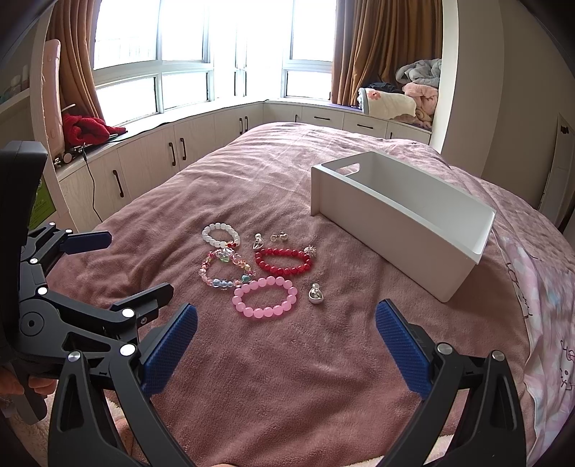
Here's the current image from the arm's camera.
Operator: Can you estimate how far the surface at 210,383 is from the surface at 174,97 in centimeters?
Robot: 207.1 cm
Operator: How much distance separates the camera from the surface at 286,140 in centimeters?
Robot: 70.9 cm
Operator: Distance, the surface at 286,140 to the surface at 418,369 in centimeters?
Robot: 75.6 cm
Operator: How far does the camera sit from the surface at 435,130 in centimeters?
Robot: 123.9 cm
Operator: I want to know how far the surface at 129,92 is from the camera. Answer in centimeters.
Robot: 102.0 cm
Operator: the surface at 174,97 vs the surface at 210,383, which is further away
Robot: the surface at 174,97
